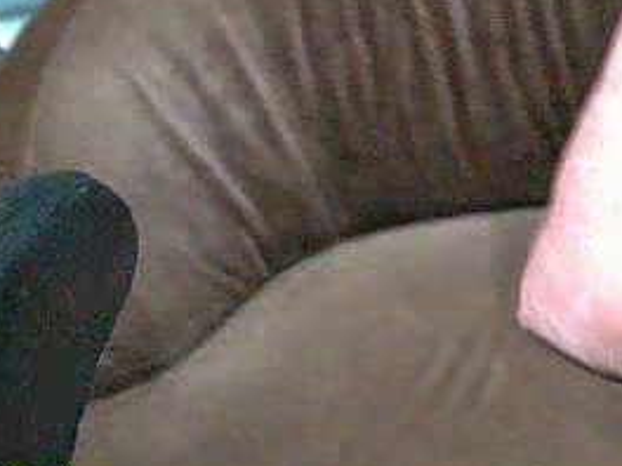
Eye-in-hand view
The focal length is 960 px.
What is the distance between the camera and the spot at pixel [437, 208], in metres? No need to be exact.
About 0.93 metres.
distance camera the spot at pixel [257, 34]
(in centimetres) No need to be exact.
About 88 centimetres.
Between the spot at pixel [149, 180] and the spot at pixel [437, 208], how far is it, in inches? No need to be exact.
About 11 inches.
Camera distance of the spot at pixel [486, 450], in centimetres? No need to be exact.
About 65 centimetres.
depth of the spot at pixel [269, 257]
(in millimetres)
About 929 millimetres.
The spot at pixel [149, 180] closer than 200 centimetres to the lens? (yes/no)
Yes.
